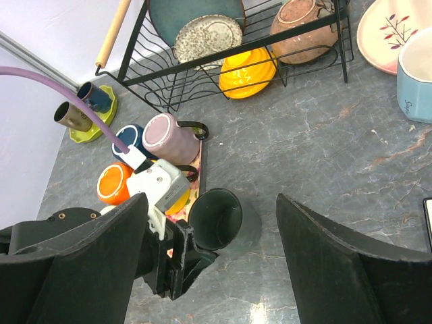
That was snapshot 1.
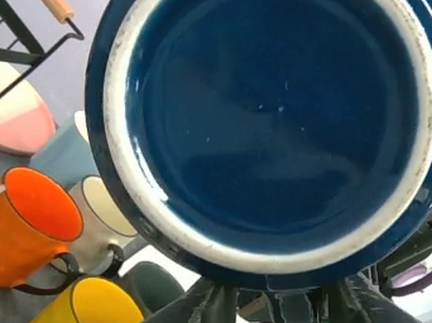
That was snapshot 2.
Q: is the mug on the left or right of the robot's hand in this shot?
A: left
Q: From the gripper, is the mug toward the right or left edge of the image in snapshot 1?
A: right
